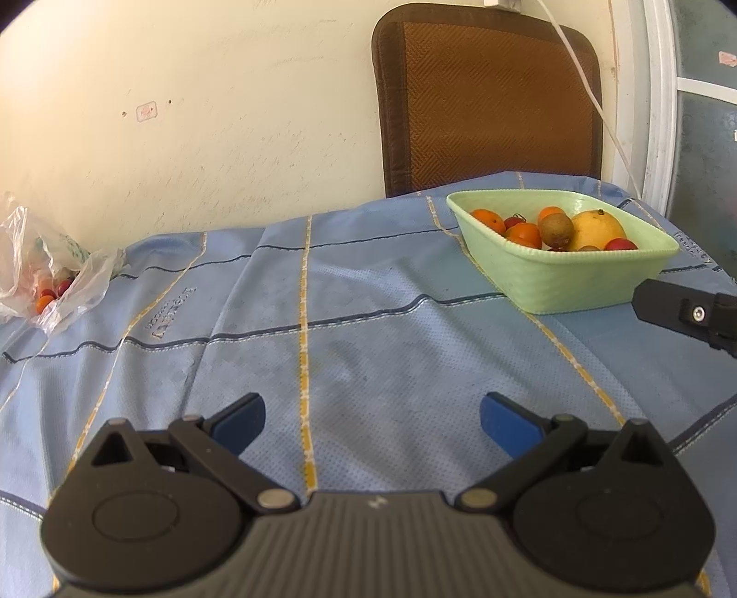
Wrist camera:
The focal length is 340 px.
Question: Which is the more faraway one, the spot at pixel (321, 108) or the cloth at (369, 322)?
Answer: the spot at pixel (321, 108)

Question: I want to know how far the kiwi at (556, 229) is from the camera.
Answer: roughly 23.1cm

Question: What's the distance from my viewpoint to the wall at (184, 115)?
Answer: roughly 34.8cm

